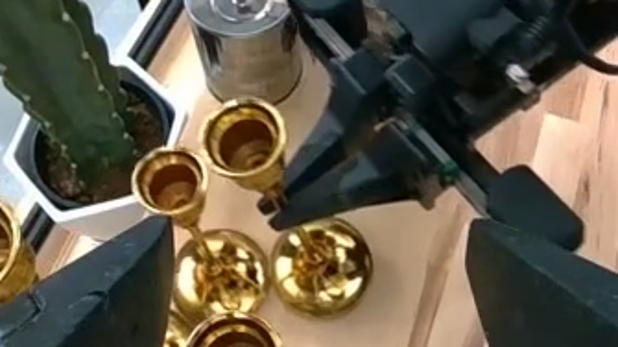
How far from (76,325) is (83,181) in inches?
16.78

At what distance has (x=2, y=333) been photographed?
0.207 ft

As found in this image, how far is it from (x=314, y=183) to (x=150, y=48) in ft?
1.447

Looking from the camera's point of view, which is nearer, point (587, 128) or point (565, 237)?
point (565, 237)

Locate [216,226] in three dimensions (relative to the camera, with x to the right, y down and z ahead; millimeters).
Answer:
(-65, 37, 417)

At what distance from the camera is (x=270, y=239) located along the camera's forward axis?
41.3 cm

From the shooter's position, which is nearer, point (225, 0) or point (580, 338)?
point (580, 338)

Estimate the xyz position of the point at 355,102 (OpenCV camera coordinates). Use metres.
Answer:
(0.021, -0.034, 0.286)

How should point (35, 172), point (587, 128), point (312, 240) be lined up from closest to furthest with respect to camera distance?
point (312, 240)
point (35, 172)
point (587, 128)

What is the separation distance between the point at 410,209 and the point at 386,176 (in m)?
0.145

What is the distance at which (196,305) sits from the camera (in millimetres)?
378

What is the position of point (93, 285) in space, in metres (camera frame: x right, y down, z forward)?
(-0.027, 0.014, 0.075)

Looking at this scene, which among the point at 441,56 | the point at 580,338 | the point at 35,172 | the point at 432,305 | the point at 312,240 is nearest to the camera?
the point at 580,338

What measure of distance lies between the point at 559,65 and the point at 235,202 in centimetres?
23.4

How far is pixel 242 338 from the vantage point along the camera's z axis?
0.712ft

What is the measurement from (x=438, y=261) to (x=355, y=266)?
0.618 ft

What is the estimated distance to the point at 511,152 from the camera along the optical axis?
605 millimetres

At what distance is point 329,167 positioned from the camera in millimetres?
300

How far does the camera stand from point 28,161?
0.462 m

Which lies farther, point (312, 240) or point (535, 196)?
point (312, 240)

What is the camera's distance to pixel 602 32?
0.280 m

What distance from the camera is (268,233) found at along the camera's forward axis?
415mm

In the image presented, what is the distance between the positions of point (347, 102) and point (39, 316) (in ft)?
0.762
